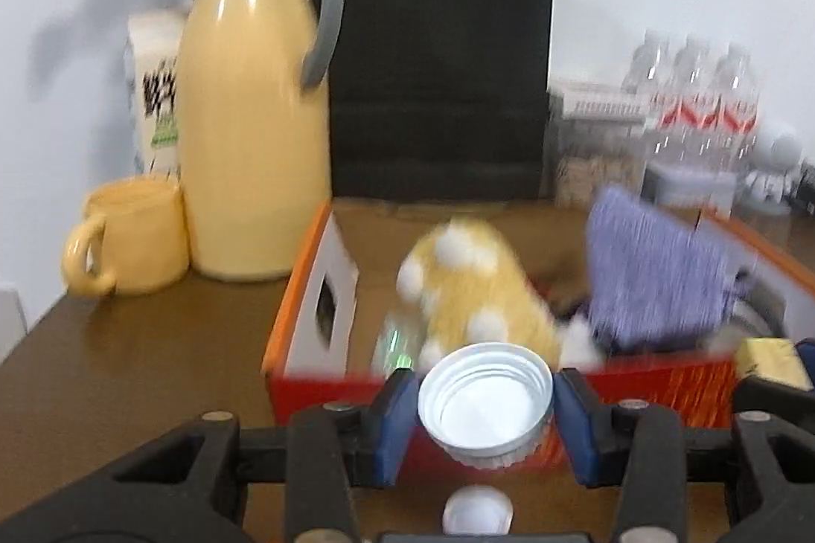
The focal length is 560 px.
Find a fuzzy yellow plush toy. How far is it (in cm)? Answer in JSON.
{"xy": [484, 298], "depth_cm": 25.1}
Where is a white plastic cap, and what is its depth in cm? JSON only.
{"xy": [486, 407], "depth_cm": 14.2}
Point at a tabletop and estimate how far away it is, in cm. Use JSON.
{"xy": [142, 351], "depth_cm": 33.5}
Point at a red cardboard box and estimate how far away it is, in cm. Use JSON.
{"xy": [313, 336], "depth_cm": 29.2}
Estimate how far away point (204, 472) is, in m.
0.077
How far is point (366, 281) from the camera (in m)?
0.447
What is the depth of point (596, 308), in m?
0.324
